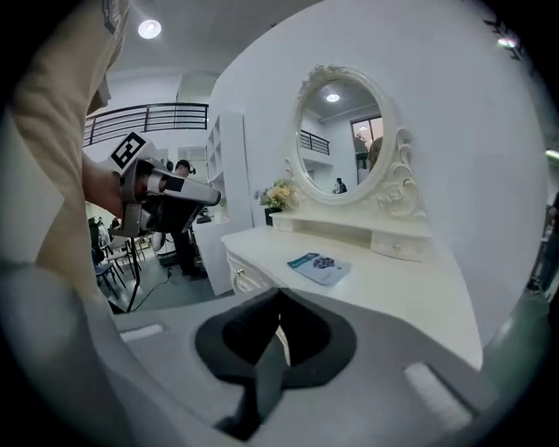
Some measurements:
**Question:** Depth to the small knob at <240, 272>, please. Reply in plain English.
**Answer:** Depth: 54.7 cm.

**Question:** Depth to the spot at pixel <244, 258>, please. Reply in plain English.
**Answer:** Depth: 48.3 cm.

**Question:** Depth to the spot at pixel <206, 239>, please. Reply in plain English.
**Answer:** Depth: 115.9 cm.

**Question:** Depth to the spot at pixel <302, 230>, please. Reply in plain English.
**Answer:** Depth: 71.8 cm.

**Question:** Depth to the spot at pixel <349, 191>, please. Reply in plain English.
**Answer:** Depth: 53.3 cm.

**Question:** Depth to the spot at pixel <183, 153>, please. Reply in plain English.
**Answer:** Depth: 279.6 cm.

**Question:** From this vantage point, how far off is the spot at pixel <205, 113>? Reply in plain English.
**Answer:** That's 267.6 cm.

**Question:** What's the range from the camera to the spot at pixel <202, 237>? Reply in plain English.
**Answer:** The depth is 113.3 cm.

